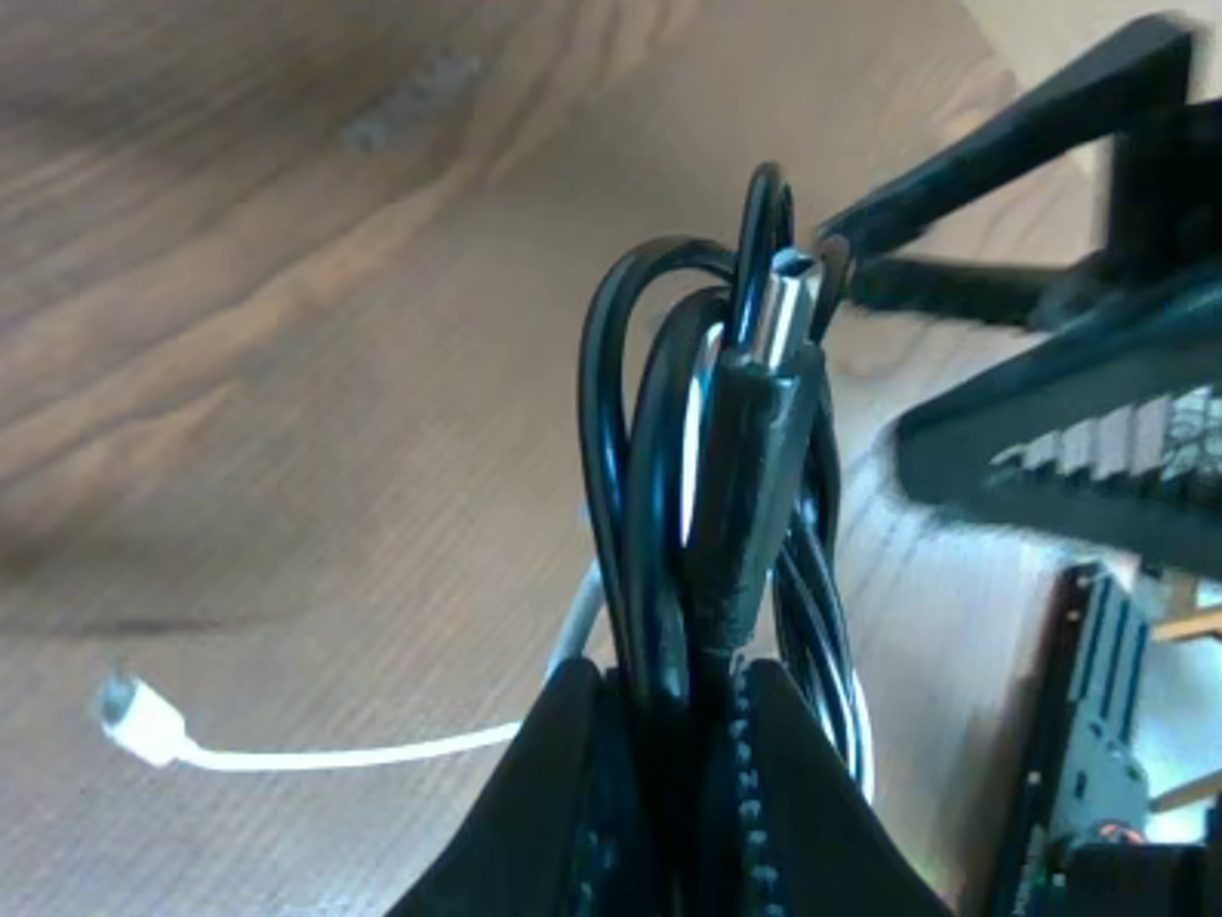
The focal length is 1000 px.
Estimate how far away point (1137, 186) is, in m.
0.192
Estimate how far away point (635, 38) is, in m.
0.511
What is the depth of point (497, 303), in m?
0.399
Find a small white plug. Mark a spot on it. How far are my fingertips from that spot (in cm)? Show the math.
Where the fingertips would meet: at (668, 718), depth ≈ 9.5 cm
Small white plug: at (140, 718), depth ≈ 27.2 cm
Forward = object depth − fingertip depth = 27.2 − 9.5 = 17.7 cm
Right of the fingertips ≈ -14.7 cm
Down from the fingertips ≈ 6.4 cm
Straight-line distance = √(forward² + right² + down²) = √(17.7² + (-14.7)² + 6.4²) = 23.9 cm
